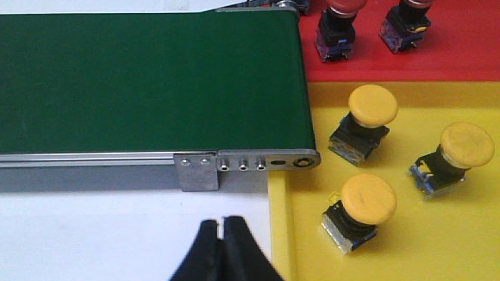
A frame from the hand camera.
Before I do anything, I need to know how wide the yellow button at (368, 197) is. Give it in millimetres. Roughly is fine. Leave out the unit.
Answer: 37
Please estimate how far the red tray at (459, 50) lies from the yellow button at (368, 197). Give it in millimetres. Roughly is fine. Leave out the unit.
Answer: 261
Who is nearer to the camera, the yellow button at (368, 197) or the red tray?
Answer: yellow button
